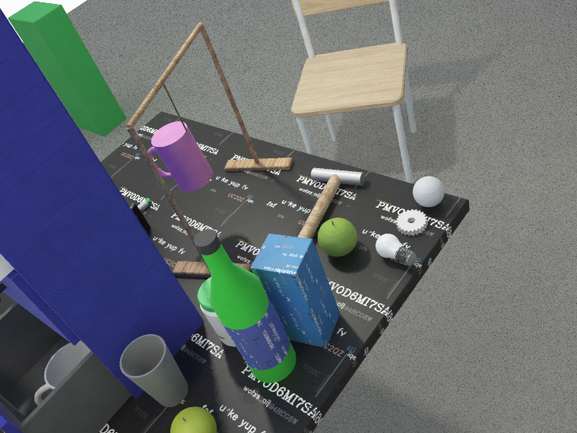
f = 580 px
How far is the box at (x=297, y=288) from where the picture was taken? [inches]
32.5in

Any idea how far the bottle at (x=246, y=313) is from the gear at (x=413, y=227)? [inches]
15.5in

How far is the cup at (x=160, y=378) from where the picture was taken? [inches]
34.2in

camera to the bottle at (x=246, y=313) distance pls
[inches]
31.1in

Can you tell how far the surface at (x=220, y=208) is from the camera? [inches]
49.1in

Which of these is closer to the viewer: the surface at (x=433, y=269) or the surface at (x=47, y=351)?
The surface at (x=47, y=351)

